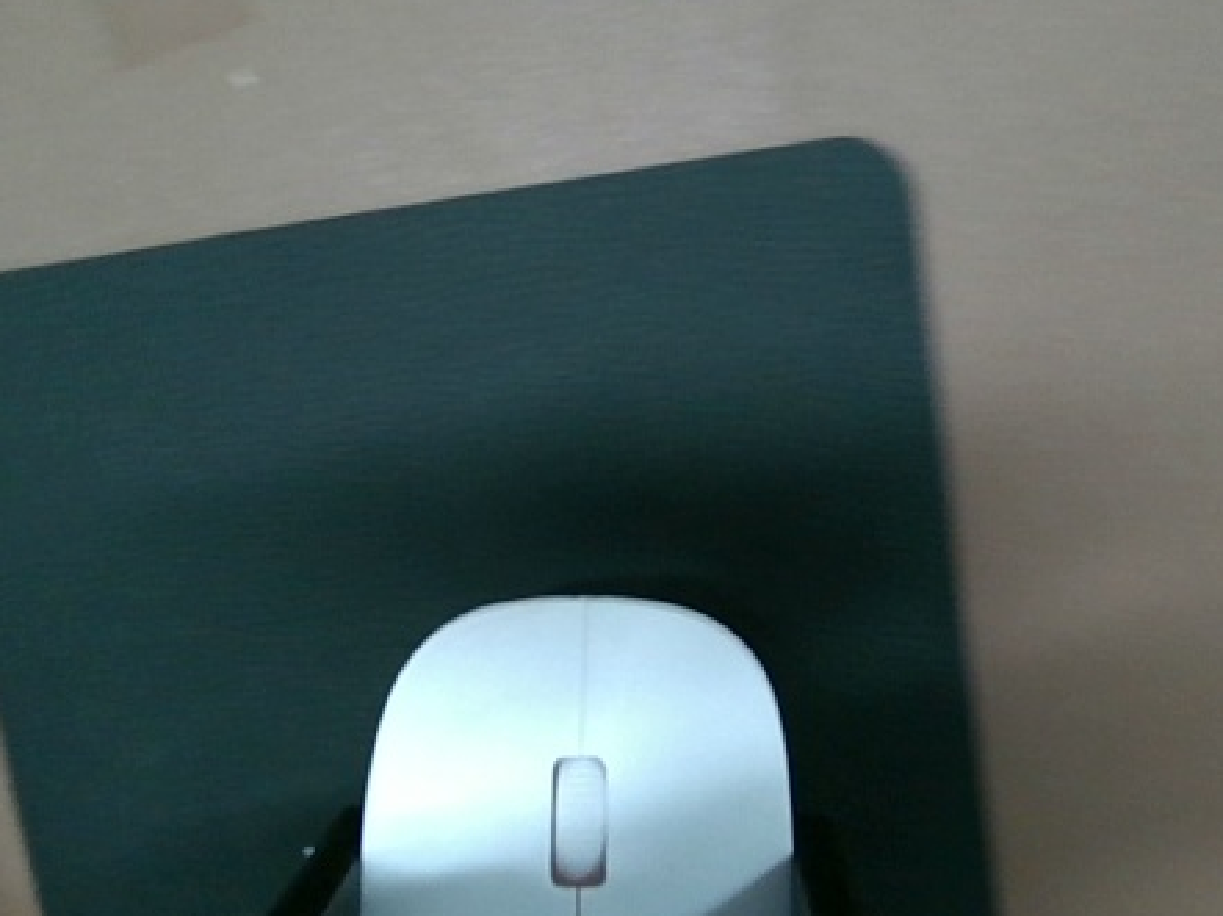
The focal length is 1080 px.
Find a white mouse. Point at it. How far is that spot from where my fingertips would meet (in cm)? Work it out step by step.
Where the fingertips would meet: pixel (583, 865), depth ≈ 16.4 cm
White mouse: pixel (576, 848), depth ≈ 14.6 cm
Forward = object depth - fingertip depth = 14.6 - 16.4 = -1.8 cm
Right of the fingertips ≈ 0.0 cm
Down from the fingertips ≈ -0.9 cm
Total distance = √(forward² + right² + down²) = √((-1.8)² + 0.0² + (-0.9)²) = 2.0 cm
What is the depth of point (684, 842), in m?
0.15
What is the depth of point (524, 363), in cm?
17.1
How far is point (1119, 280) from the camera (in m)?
0.17
